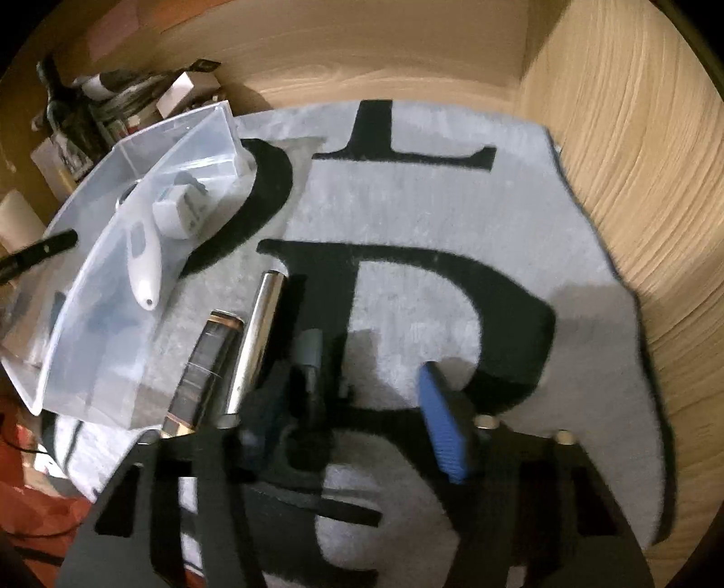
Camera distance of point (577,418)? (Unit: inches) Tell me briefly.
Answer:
Seen from the camera, point (577,418) lies at a depth of 4.0 in.
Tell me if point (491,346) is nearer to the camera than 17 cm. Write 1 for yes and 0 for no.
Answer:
1
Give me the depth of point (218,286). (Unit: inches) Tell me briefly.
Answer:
The estimated depth of point (218,286) from the camera is 6.6 in.
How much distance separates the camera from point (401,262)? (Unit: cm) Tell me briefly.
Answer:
Point (401,262) is at a depth of 16.3 cm.
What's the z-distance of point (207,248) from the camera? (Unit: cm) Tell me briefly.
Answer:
Point (207,248) has a depth from the camera of 18.6 cm.
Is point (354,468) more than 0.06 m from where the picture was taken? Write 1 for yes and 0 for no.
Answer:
1
